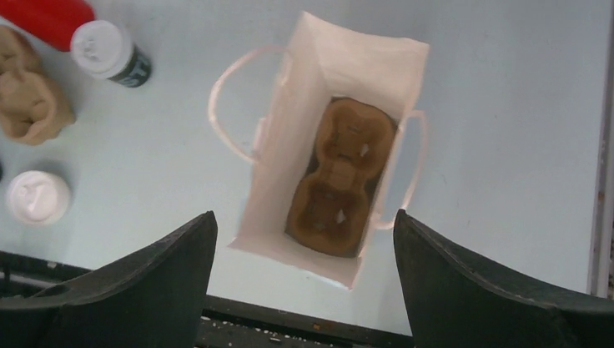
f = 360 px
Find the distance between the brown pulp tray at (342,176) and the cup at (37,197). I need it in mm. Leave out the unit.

513

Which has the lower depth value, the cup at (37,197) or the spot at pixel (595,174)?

spot at pixel (595,174)

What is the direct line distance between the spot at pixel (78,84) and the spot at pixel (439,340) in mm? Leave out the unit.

748

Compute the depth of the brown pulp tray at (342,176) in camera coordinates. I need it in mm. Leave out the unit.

525

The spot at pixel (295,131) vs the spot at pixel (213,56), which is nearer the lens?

spot at pixel (295,131)

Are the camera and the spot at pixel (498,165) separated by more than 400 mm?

Yes.

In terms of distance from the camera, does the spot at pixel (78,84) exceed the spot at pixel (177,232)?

Yes.

